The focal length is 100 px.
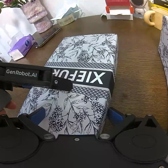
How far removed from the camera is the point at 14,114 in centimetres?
20.8

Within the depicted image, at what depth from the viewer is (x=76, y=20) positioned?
1.472 ft

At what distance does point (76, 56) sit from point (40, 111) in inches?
4.54

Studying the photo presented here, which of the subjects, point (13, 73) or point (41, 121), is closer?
point (13, 73)

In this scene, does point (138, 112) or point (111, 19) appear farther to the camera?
point (111, 19)

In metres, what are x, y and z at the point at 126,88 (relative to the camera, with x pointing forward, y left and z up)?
(0.161, -0.077, -0.007)

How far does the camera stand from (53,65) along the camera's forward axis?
0.590 feet

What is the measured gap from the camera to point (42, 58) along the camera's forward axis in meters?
0.312

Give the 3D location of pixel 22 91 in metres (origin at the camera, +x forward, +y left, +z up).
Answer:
(0.248, 0.185, -0.022)

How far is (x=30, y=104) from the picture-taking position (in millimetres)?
143

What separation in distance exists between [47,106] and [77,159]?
107 mm

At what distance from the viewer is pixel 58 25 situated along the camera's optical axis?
48.9 centimetres

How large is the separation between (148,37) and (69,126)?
305 millimetres

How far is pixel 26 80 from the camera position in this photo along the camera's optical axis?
0.284ft

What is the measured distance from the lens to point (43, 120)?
119 mm

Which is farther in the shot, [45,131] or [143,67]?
[143,67]

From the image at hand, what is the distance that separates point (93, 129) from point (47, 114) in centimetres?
6.9
